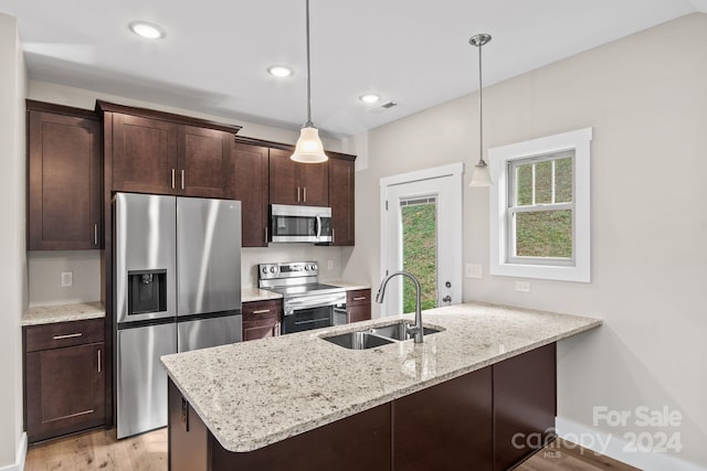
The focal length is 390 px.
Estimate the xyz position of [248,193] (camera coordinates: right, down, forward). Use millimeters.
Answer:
(-1047, -417, 3916)

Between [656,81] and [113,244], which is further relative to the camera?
[113,244]

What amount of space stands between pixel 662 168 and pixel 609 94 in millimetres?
588

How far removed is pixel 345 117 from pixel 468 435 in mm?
3091

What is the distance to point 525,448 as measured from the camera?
2527mm

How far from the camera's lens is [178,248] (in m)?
3.07

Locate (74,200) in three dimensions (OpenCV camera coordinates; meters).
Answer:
(-2.15, -0.27, 3.04)

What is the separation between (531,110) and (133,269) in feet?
10.5

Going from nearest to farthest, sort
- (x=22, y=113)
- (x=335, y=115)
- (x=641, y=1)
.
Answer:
(x=641, y=1), (x=22, y=113), (x=335, y=115)

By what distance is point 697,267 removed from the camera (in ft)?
7.21

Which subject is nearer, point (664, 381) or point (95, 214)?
point (664, 381)

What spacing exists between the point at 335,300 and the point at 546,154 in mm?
2361

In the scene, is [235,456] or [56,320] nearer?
[235,456]

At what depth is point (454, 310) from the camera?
2967 mm

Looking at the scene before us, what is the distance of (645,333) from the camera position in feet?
7.84

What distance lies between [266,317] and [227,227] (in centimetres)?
92

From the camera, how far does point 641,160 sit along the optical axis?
7.92ft

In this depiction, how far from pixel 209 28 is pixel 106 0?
52cm

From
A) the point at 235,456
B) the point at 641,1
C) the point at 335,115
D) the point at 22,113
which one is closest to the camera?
the point at 235,456

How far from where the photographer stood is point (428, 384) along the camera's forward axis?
1.56 metres

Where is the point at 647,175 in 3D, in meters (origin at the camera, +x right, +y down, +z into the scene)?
(1.78, -0.36, 2.39)

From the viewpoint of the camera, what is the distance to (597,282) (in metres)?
2.61

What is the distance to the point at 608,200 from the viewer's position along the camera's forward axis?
2562 millimetres
